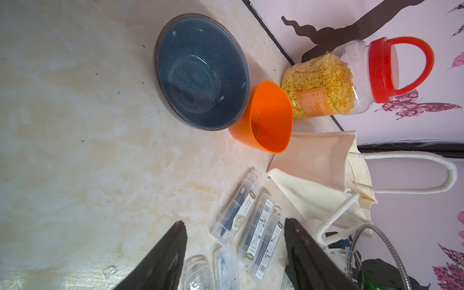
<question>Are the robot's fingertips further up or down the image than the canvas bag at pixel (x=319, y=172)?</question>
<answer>down</answer>
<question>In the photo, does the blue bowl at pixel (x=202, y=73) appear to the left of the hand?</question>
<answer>yep</answer>
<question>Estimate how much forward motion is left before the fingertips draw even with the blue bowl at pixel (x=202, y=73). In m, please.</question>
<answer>0.220</answer>
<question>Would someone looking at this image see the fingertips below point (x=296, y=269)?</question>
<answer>nope</answer>
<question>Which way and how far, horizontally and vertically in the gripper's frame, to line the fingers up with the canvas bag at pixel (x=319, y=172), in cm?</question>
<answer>right: 15.8, down: 9.8</answer>
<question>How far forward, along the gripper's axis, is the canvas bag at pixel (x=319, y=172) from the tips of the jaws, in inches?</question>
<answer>7.0</answer>
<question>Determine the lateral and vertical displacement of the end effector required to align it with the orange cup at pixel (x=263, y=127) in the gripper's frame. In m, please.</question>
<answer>right: 0.064, down: 0.049</answer>
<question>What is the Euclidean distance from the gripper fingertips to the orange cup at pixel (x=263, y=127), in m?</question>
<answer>0.275</answer>
